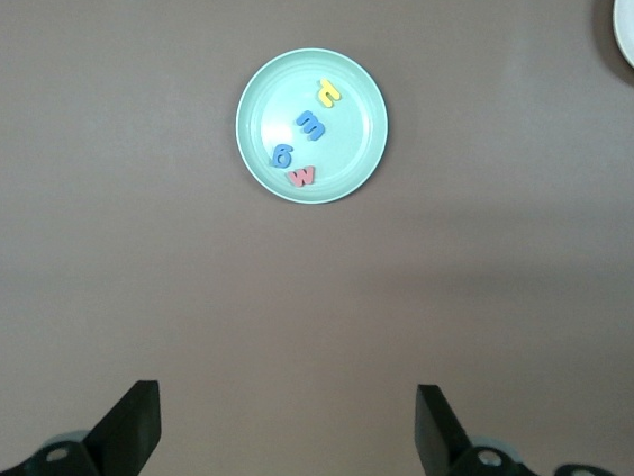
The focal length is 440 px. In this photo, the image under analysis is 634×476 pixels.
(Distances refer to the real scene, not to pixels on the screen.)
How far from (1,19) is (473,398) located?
85.7 centimetres

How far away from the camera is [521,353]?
646 mm

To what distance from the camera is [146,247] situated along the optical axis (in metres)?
0.63

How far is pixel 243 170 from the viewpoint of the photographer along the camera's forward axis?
1.999ft

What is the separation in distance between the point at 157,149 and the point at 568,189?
22.67 inches

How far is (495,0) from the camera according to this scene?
56.9 centimetres

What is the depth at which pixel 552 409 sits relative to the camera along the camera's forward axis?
66.0 centimetres

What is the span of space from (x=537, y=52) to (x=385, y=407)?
0.55 m

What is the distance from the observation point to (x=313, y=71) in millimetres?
578

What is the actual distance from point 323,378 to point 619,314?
44.8cm

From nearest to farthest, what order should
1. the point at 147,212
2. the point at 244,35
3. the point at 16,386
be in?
the point at 244,35, the point at 147,212, the point at 16,386

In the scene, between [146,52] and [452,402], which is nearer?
[146,52]

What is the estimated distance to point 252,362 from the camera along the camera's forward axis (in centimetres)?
65.4

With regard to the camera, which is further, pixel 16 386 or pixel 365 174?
pixel 16 386

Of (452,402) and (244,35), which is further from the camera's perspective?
(452,402)

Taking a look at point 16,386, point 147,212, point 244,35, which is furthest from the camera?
point 16,386

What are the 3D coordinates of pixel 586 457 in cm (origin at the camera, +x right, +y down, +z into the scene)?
(42.0, 34.2, 67.2)

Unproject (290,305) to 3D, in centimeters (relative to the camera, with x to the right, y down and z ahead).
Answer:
(-3.9, 9.9, 63.9)

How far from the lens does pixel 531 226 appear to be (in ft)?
2.02

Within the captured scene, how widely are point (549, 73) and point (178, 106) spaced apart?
1.653 ft

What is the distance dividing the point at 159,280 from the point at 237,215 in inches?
6.02

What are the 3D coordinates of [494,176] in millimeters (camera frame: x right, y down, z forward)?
(246, -86, 605)

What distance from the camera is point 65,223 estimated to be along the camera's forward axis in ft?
2.05
